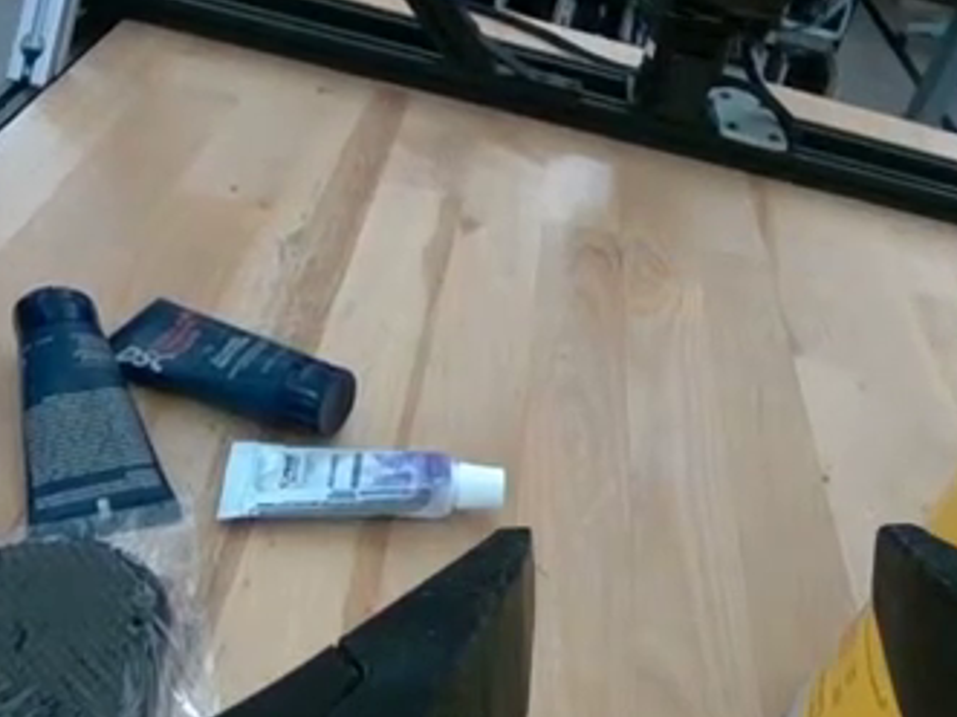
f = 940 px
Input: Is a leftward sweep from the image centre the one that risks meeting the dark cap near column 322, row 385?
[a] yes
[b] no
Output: a
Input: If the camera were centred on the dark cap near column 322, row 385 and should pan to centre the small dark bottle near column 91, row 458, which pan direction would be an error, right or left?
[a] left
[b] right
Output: b
